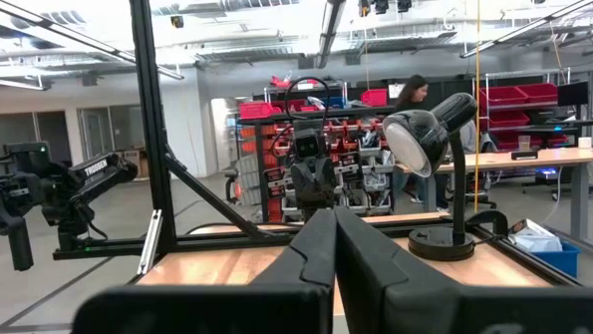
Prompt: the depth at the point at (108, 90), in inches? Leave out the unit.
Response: 197

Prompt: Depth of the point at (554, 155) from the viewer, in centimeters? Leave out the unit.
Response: 234

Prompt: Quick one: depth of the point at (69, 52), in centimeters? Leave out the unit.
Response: 455

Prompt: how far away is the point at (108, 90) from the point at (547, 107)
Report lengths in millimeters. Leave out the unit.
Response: 5965

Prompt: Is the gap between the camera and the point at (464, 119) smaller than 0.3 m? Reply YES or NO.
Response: NO

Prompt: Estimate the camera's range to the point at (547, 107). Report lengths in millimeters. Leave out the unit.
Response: 3546

